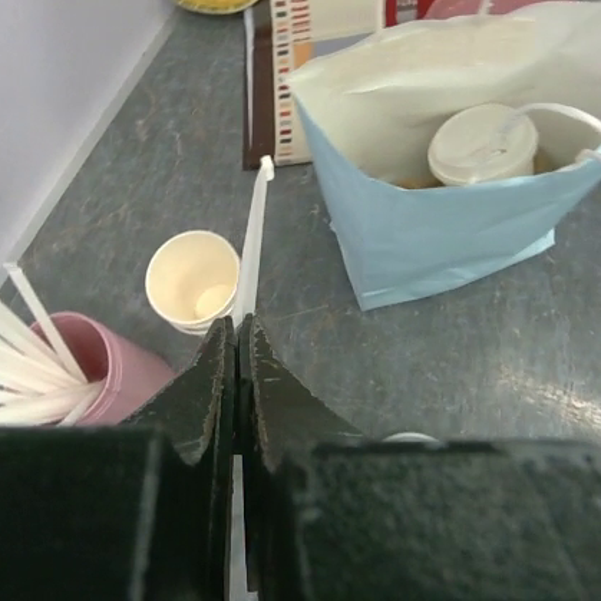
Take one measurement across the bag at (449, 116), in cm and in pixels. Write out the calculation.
True size ≈ 20.1 cm
Opposite edges: (348, 47), (575, 203)
Apparent size = √((575 − 348)² + (203 − 47)²) = 275 px
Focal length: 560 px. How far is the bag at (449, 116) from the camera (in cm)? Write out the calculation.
Depth = focal length × true size ÷ apparent size = 560 × 20.1 ÷ 275 = 40.9 cm
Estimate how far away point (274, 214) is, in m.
0.671
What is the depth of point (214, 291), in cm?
60.3
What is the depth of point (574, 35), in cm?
40.1
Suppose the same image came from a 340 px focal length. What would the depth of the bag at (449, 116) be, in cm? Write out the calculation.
Depth = focal length × true size ÷ apparent size = 340 × 20.1 ÷ 275 = 24.9 cm
